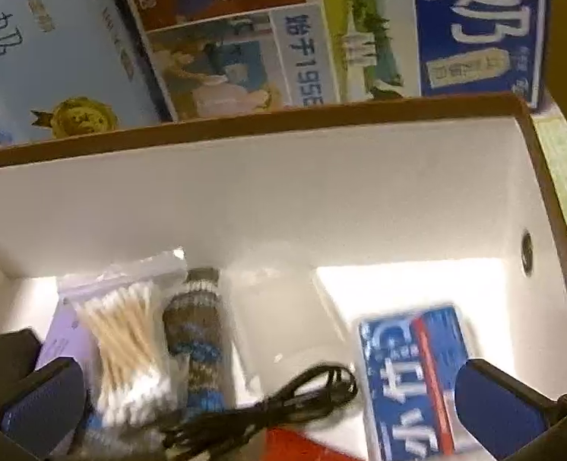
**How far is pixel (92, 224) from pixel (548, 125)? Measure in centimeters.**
Approx. 32.4 cm.

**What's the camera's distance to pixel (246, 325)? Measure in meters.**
Approx. 0.317 m.

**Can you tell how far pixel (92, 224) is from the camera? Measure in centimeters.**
Approx. 32.4 cm.

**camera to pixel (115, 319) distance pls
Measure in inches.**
Approx. 11.3 in.

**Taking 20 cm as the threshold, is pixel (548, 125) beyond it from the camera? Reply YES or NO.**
YES.

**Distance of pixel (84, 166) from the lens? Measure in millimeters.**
Approx. 287 mm.

